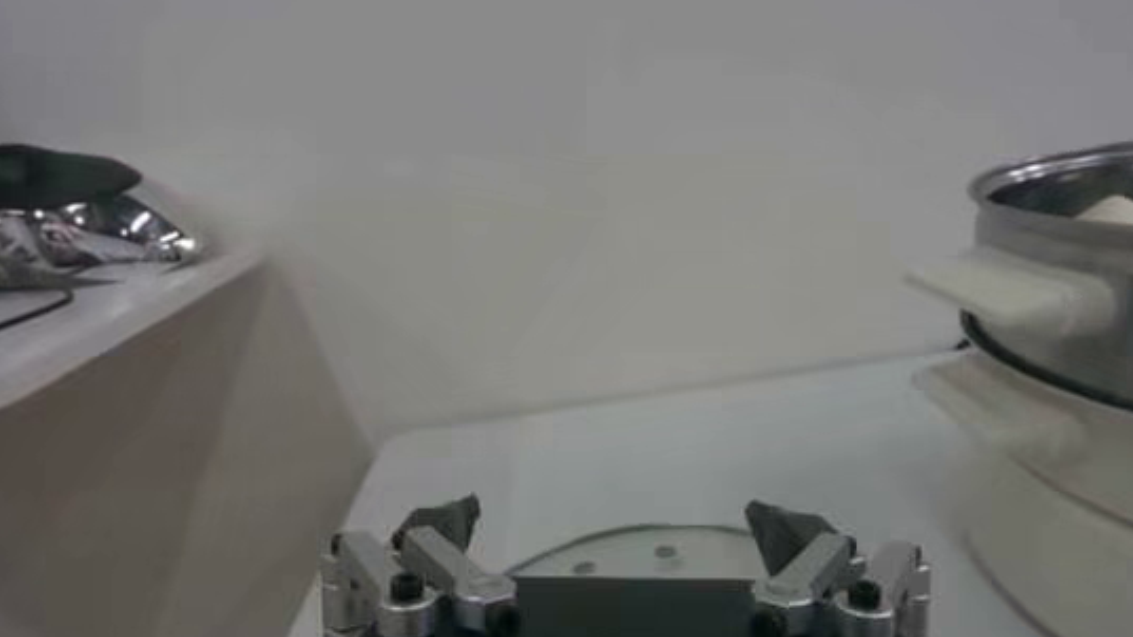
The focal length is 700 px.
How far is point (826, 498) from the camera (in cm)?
49.7
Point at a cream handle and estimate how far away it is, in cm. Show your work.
Position in the image: (1034, 298)
Edges: (923, 268), (1110, 320)
Apparent size = sqrt((1110 - 923)**2 + (320 - 268)**2) = 194 px
Actual size ~ 8.1 cm
Distance = focal length * actual size / apparent size = 700 * 8.1 / 194 = 29.2 cm
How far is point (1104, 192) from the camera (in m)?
0.425
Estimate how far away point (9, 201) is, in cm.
53.6
